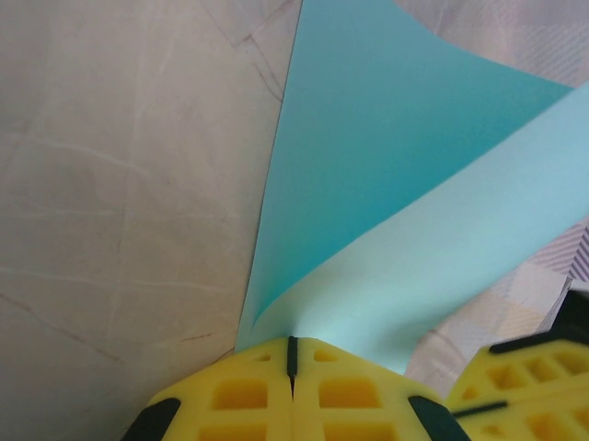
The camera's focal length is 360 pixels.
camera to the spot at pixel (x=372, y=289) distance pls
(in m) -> Roughly 0.111 meters
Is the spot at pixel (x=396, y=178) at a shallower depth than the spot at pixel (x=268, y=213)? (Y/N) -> N
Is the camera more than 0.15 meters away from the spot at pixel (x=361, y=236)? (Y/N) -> N
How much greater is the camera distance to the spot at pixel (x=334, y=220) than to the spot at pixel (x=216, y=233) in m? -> Roughly 0.020 meters
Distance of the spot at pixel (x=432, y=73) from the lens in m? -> Roughly 0.096 meters
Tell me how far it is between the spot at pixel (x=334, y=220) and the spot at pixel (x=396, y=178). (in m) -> Roughly 0.024 meters
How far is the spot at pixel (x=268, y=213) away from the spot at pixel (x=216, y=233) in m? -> Roughly 0.012 meters
